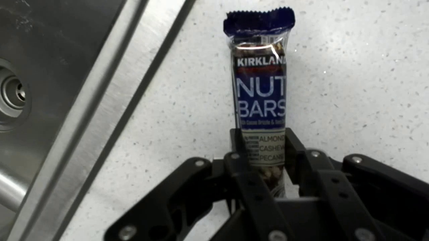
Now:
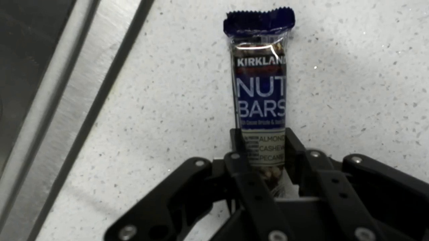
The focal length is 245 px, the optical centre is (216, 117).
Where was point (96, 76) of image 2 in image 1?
[136, 75]
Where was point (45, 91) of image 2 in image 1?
[89, 88]
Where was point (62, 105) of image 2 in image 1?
[105, 100]
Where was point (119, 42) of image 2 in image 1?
[158, 47]
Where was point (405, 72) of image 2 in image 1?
[401, 78]
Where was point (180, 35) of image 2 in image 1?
[209, 42]
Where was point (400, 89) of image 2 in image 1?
[396, 92]
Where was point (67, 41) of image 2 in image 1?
[111, 45]
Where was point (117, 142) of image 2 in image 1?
[150, 133]
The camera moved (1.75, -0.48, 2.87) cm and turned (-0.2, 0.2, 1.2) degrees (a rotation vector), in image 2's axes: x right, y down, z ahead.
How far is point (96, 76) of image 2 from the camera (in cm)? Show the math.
Match in image 1: (136, 75)
Lens distortion: small
Without the rotation = (136, 75) rotated by (0.2, -0.2, -1.2) degrees = (134, 76)
Parallax in x = 134 - 96 = 38 px
Pixels from centre = 134 - 216 = -82 px
Depth = (focal length * move right - pixels from centre * move ahead) / parallax = (245 * 1.75 - (-82) * 2.87) / 38 = (428.75 - (-235.34)) / 38 = 664.09 / 38 = 17.5 cm
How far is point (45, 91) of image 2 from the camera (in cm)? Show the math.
Match in image 1: (89, 88)
Lens distortion: small
Without the rotation = (89, 88) rotated by (0.2, -0.2, -1.2) degrees = (87, 90)
Parallax in x = 87 - 45 = 42 px
Pixels from centre = 87 - 216 = -129 px
Depth = (focal length * move right - pixels from centre * move ahead) / parallax = (245 * 1.75 - (-129) * 2.87) / 42 = (428.75 - (-370.23)) / 42 = 798.98 / 42 = 19.0 cm
